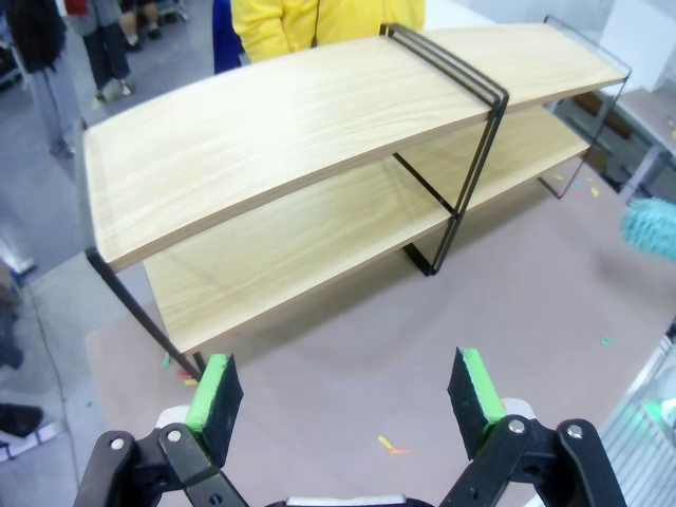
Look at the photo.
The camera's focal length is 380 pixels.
### Estimate the distance between the camera and the spot at pixel [314, 165].
31.6 centimeters

### Guess how far the spot at pixel [387, 454] is from the lens.
49.0 centimeters

### Which has the larger distance to the camera, the spot at pixel [432, 74] or the spot at pixel [355, 186]?
the spot at pixel [355, 186]

### Figure out whether the spot at pixel [158, 339] or the spot at pixel [393, 482] is nearer the camera.
the spot at pixel [158, 339]

### How far does the camera sit from the spot at pixel [207, 162]?
31.8 centimeters

